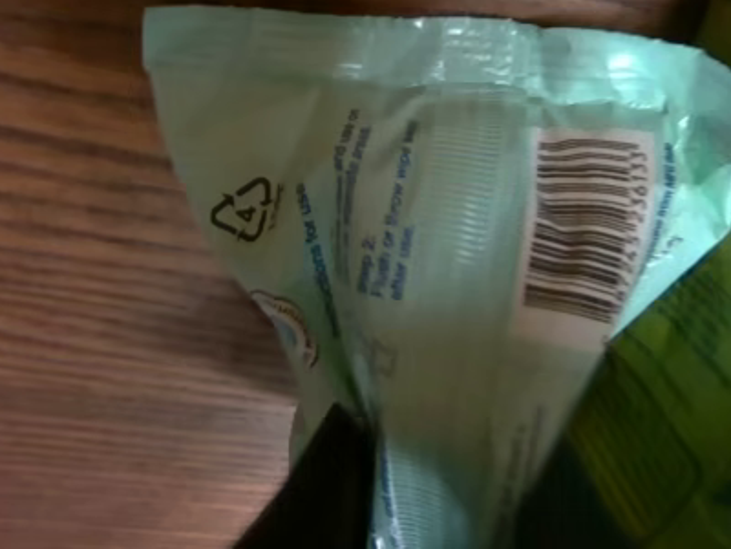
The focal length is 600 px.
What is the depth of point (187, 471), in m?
0.082
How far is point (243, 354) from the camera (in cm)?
11.8
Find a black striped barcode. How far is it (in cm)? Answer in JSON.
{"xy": [593, 180], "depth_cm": 7.5}
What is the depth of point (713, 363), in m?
0.077
